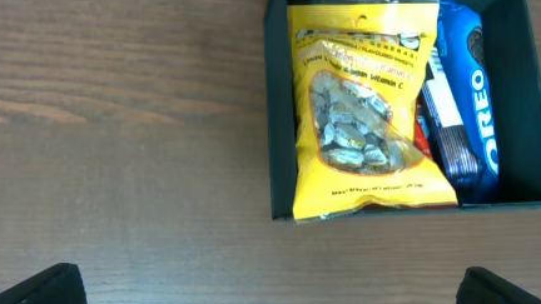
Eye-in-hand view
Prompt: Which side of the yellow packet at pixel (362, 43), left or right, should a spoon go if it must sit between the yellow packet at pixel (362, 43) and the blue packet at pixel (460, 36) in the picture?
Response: Right

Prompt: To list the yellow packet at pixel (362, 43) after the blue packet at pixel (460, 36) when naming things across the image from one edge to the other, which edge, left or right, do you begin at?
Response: Right

